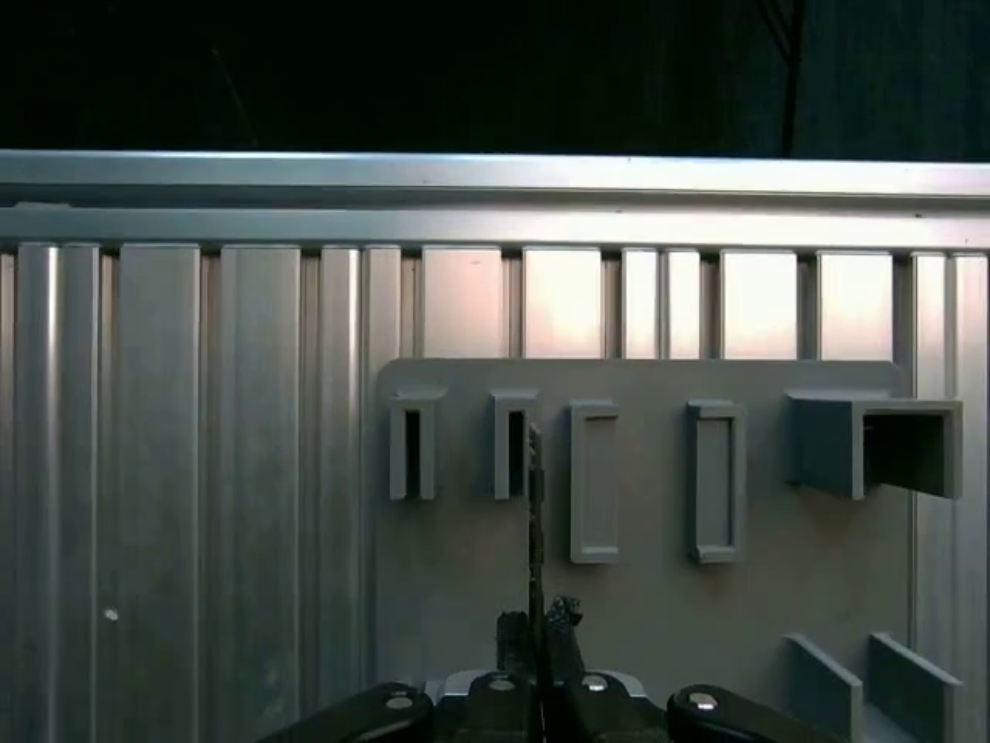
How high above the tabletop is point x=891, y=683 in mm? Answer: 19
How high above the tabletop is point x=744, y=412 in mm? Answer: 18
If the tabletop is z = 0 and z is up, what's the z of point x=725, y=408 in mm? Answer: 18
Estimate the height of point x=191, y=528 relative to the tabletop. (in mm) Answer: 0
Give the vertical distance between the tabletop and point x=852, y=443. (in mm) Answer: 44
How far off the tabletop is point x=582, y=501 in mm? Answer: 16
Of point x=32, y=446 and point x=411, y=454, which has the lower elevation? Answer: point x=32, y=446
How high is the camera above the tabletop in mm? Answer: 242
